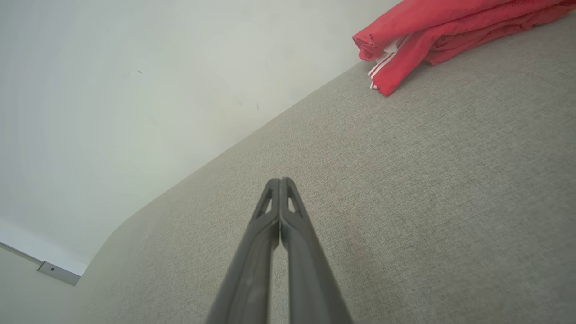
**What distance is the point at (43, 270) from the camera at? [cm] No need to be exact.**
90

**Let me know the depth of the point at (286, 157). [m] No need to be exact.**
0.30

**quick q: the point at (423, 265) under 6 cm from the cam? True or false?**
false

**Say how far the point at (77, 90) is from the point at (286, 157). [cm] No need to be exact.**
65

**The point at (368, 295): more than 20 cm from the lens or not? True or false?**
false

